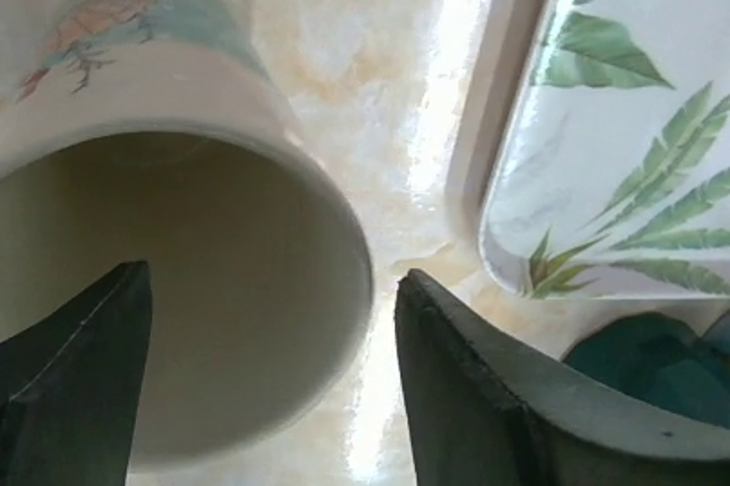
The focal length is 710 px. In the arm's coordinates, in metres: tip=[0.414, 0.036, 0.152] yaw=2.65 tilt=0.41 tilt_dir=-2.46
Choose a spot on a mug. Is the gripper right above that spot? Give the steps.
Mug: pixel (261, 336)
Where the gripper would land: (214, 84)
Gap right in the image ~ 0.001 m
Gap up in the image ~ -0.032 m
Image right, in the arm's axes = (cos(yaw), sin(yaw)) = (cos(2.65), sin(2.65)) = (-0.882, 0.472)
Image up, in the arm's axes = (-sin(yaw), cos(yaw)) = (-0.472, -0.882)
Move = gap right * image right + gap up * image up = 0.001 * (-0.882, 0.472) + (-0.032) * (-0.472, -0.882) = (0.014, 0.029) m
New position = tip + move = (0.414, 0.036) + (0.014, 0.029) = (0.428, 0.065) m
Distance to move = sqrt(0.014**2 + 0.029**2) = 0.032 m
Lined up (within 0.02 m)? 0.032 >= 0.02, so no
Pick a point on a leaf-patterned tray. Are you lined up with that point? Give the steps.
Leaf-patterned tray: pixel (663, 169)
Where the gripper would land: (214, 84)
Gap right in the image ~ 0.198 m
Gap up in the image ~ -0.053 m
Image right, in the arm's axes = (cos(yaw), sin(yaw)) = (cos(2.65), sin(2.65)) = (-0.882, 0.472)
Image up, in the arm's axes = (-sin(yaw), cos(yaw)) = (-0.472, -0.882)
Move = gap right * image right + gap up * image up = 0.198 * (-0.882, 0.472) + (-0.053) * (-0.472, -0.882) = (-0.150, 0.140) m
New position = tip + move = (0.414, 0.036) + (-0.150, 0.140) = (0.264, 0.176) m
Distance to move = sqrt((-0.150)**2 + 0.140**2) = 0.205 m
Lined up (within 0.02 m)? 0.205 >= 0.02, so no
